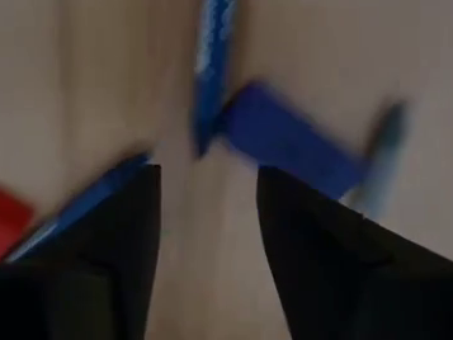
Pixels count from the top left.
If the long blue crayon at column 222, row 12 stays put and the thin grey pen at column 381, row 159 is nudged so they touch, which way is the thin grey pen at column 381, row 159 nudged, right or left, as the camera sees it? Left
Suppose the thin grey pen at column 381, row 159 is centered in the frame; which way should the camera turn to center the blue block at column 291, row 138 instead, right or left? Left
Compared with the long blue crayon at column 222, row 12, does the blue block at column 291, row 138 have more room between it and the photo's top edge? Yes
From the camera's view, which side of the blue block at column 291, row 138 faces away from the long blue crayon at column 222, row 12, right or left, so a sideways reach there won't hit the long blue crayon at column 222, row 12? Right
